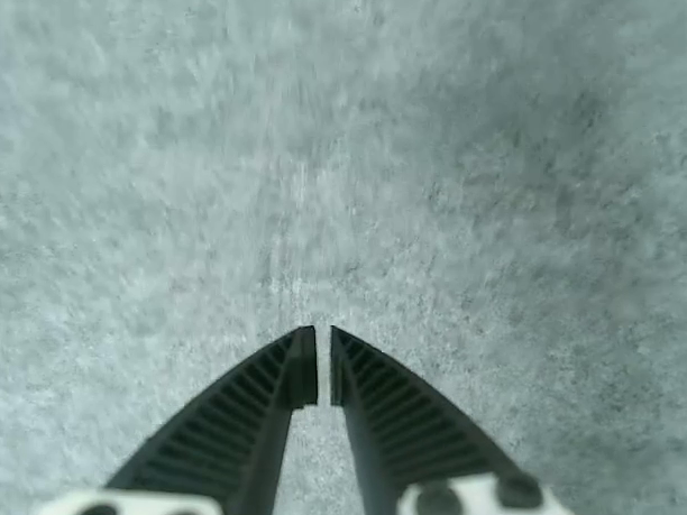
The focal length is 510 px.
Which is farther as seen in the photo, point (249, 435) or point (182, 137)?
point (182, 137)

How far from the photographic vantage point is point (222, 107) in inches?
9.62

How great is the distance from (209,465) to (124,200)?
0.662 ft

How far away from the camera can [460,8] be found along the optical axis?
0.232m

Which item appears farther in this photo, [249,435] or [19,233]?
[19,233]

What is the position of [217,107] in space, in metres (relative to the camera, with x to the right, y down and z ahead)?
(-0.061, -0.073, 0.244)

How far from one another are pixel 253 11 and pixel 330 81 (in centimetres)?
4.8

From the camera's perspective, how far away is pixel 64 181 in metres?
0.255

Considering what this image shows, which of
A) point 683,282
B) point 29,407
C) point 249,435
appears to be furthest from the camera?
point 29,407

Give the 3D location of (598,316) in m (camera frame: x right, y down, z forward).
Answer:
(0.125, 0.029, 0.249)

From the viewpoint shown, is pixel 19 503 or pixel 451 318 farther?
pixel 19 503

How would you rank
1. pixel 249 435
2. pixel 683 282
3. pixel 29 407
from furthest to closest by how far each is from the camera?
1. pixel 29 407
2. pixel 683 282
3. pixel 249 435

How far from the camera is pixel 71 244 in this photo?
0.260m

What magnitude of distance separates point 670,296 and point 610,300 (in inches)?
1.12

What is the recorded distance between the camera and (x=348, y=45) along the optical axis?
0.237 metres

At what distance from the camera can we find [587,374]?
0.253 metres

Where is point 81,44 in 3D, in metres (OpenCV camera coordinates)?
(-0.127, -0.103, 0.245)

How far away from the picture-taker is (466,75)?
23.6cm

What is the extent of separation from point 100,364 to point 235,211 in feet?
0.359

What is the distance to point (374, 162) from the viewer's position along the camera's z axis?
244 mm

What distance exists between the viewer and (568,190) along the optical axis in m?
0.241

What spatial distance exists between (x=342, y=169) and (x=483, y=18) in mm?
94

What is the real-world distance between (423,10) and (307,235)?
118 millimetres
